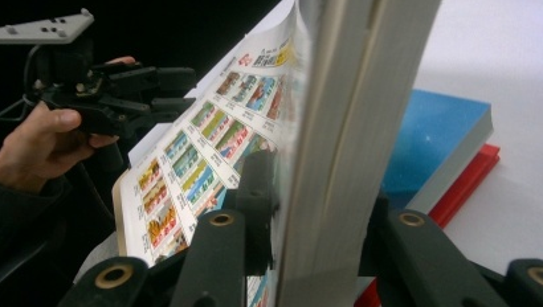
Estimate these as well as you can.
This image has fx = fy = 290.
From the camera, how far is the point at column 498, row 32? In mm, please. 200 millimeters
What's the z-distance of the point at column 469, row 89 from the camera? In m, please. 0.186 meters
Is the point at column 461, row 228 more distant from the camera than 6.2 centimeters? yes
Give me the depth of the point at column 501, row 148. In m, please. 0.153 meters
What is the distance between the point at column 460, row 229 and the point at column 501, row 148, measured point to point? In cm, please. 5.1 centimeters
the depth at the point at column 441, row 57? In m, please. 0.216 meters
